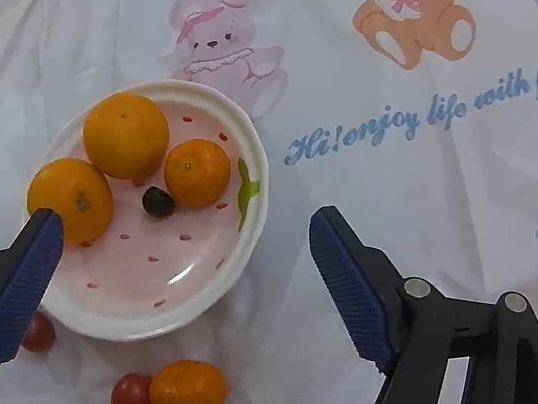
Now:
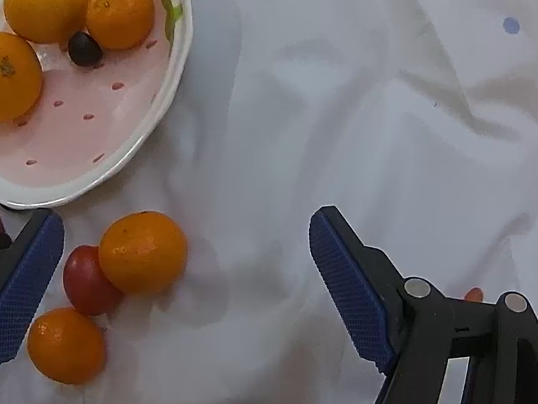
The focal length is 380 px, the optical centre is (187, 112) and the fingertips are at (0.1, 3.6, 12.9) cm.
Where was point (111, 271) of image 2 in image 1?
out of view
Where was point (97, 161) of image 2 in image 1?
[158, 306]
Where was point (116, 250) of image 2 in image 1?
[168, 391]
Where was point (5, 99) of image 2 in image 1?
[75, 227]
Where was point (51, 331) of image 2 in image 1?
out of view
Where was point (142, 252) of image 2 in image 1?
[190, 394]
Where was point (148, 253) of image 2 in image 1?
[194, 395]
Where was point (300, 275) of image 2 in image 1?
out of view
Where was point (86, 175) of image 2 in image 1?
[147, 320]
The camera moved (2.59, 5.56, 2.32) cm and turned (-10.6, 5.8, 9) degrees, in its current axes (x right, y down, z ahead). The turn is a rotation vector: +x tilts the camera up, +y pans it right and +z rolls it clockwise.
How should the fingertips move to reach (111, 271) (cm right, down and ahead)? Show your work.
Match in image 1: out of view, so can't triangulate
Estimated depth ≈ 16.8 cm
Right of the camera ≈ -3.6 cm
Down from the camera ≈ 7.6 cm
Offset = (right, down, depth) - fingertips = (-3.6, 7.6, 16.8) - (0.1, 3.6, 12.9) = (-3.7, 4.0, 3.9) cm
Is that point where the fingertips would close? no
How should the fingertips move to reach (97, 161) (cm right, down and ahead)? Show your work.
Match in image 1: (158, 306)
Lens distortion: too large to triangulate
Estimated depth ≈ 20.8 cm
Right of the camera = (x - centre x) × depth / focal length = (97 - 187) × 20.8 / 380 = -4.9 cm
Down from the camera = (y - centre y) × depth / focal length = (161 - 112) × 20.8 / 380 = 2.7 cm
Offset = (right, down, depth) - fingertips = (-4.9, 2.7, 20.8) - (0.1, 3.6, 12.9) = (-5.0, -0.9, 7.9) cm
Is that point where the fingertips would close? no
